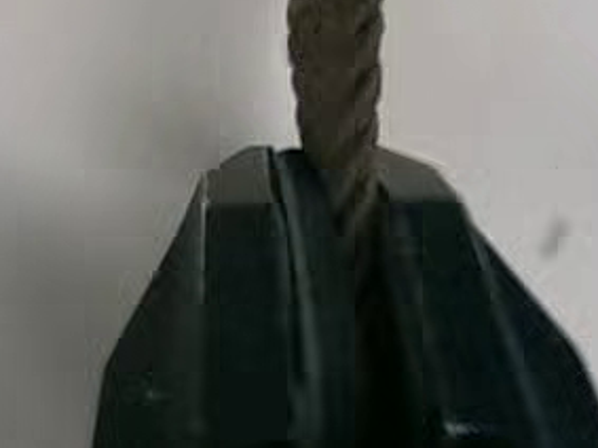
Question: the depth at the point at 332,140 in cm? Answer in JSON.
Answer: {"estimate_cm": 7.6}

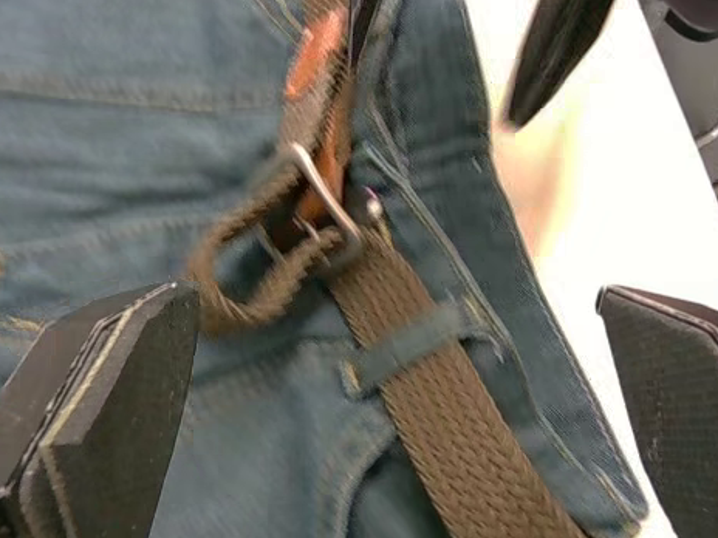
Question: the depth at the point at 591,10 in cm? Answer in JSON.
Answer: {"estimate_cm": 19.0}

